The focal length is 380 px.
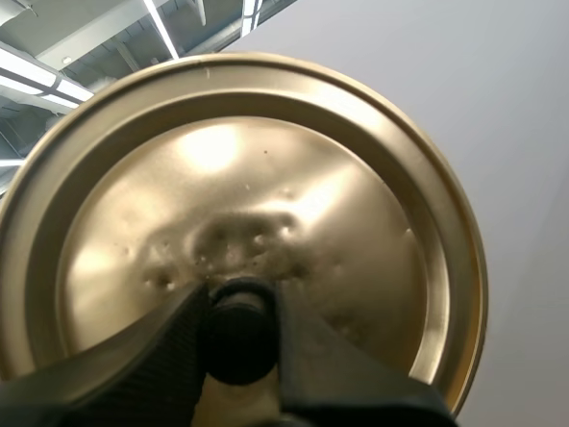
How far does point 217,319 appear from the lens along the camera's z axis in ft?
0.373

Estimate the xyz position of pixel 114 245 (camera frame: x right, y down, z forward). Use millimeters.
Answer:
(-69, 13, 151)

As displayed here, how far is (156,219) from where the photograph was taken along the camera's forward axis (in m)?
0.151

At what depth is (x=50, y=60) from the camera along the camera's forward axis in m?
3.183

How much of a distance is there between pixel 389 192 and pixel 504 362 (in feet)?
1.728

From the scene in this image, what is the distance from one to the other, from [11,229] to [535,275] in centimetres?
60.9

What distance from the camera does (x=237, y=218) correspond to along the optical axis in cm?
15.1

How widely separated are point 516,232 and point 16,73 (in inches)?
104.82

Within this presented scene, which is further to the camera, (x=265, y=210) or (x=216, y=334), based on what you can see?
(x=265, y=210)

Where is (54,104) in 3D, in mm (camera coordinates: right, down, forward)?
(-1823, -865, 2930)

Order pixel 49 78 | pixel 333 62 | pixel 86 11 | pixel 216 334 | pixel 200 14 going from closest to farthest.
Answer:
pixel 216 334 < pixel 333 62 < pixel 49 78 < pixel 86 11 < pixel 200 14

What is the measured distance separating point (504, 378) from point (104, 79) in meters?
4.585

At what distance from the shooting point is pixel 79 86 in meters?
2.864

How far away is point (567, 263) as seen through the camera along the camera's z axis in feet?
1.746

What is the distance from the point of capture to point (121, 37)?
405.5cm

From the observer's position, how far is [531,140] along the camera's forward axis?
489mm

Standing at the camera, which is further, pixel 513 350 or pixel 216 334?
pixel 513 350

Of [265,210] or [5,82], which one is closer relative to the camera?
[265,210]

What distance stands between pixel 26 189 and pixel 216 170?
73 millimetres

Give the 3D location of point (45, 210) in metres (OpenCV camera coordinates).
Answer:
(-0.093, -0.001, 0.145)

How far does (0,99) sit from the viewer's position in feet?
10.204

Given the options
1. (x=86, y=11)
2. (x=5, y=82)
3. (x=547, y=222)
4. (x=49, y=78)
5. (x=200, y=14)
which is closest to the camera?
(x=547, y=222)

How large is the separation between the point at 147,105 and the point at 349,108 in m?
0.082
